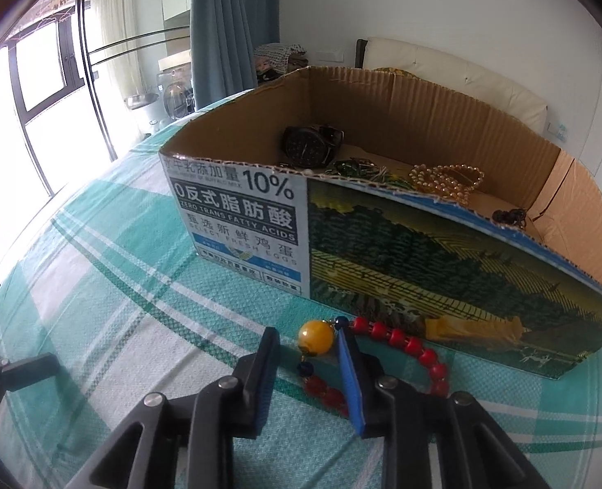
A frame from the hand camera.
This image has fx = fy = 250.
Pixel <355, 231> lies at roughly 4 inches from the camera.
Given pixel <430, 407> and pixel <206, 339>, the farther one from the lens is pixel <206, 339>.
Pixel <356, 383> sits 3 inches from the camera.
